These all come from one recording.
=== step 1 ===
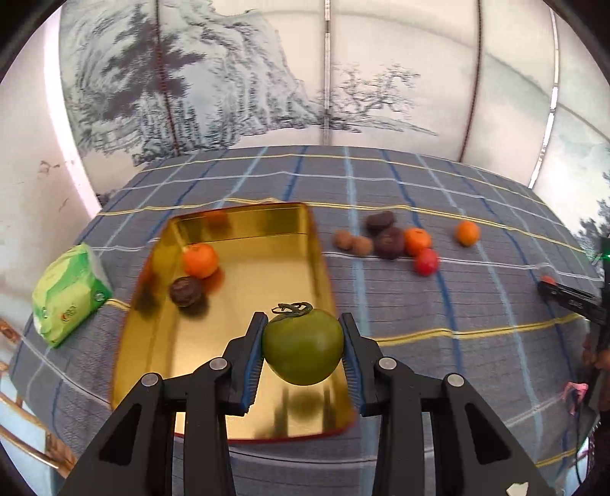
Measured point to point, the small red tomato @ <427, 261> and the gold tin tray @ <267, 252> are nineteen centimetres apart.
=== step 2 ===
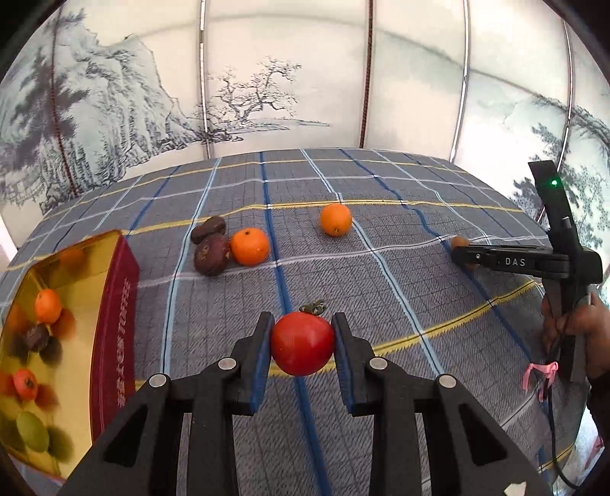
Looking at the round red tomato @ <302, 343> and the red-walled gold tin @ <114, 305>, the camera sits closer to the round red tomato.
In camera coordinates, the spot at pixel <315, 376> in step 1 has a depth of nine centimetres.
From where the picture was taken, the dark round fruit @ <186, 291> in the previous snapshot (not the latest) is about twenty-one centimetres away.
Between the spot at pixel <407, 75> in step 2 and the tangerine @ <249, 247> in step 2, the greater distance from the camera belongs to the spot at pixel <407, 75> in step 2.
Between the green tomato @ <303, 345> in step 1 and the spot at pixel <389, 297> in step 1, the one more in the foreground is the green tomato @ <303, 345> in step 1.
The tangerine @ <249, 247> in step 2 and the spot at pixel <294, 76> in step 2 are sixty centimetres apart.
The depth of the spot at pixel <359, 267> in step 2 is twenty-three centimetres.
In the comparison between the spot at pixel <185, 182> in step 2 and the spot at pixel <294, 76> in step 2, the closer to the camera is the spot at pixel <185, 182> in step 2.
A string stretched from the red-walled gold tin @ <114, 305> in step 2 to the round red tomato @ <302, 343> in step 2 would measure fifteen centimetres.
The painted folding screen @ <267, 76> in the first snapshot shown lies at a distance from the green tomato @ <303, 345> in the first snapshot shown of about seventy-one centimetres.
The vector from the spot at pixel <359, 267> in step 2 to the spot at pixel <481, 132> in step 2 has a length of ninety-seven centimetres.
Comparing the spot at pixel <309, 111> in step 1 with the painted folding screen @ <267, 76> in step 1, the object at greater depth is the spot at pixel <309, 111> in step 1.
